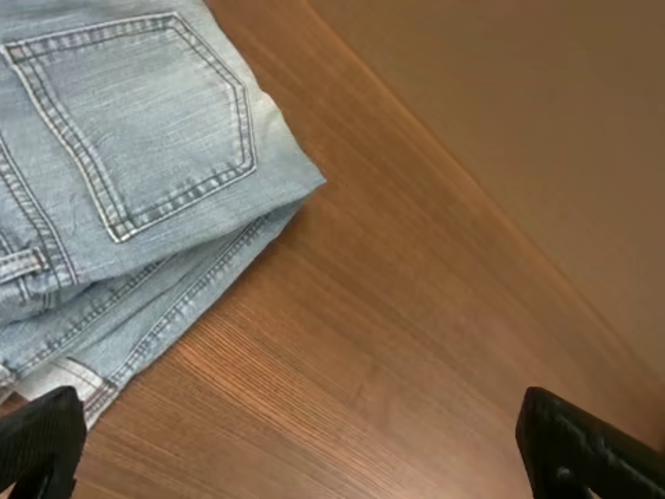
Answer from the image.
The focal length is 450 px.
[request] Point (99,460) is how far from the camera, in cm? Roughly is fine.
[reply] 29
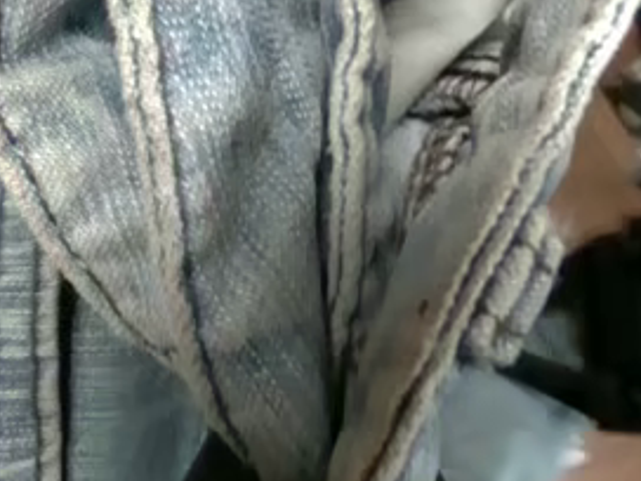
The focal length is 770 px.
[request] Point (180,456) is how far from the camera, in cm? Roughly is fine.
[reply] 26
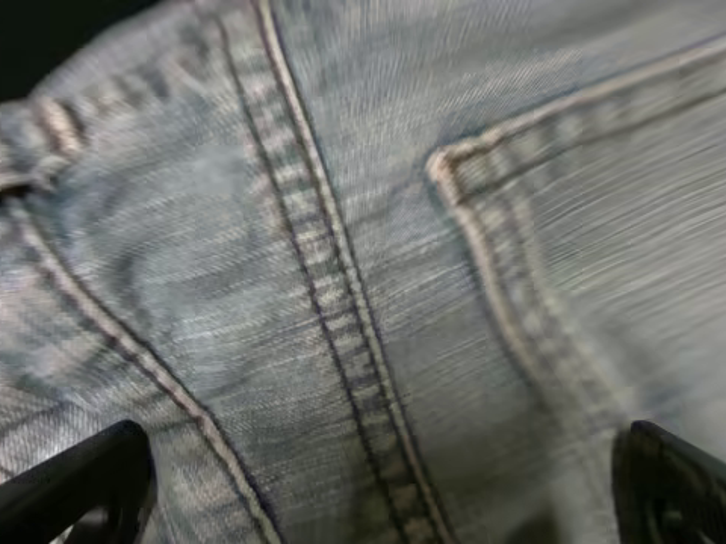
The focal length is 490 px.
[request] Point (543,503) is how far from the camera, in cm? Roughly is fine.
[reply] 11
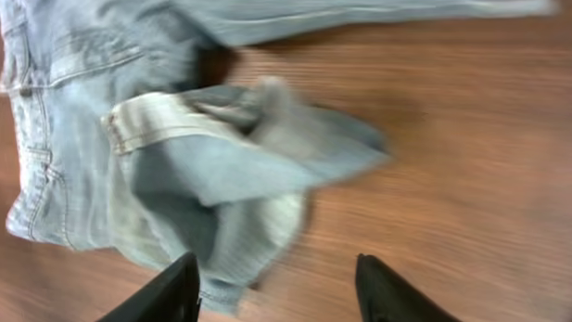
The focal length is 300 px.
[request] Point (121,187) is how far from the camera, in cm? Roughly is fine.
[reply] 26
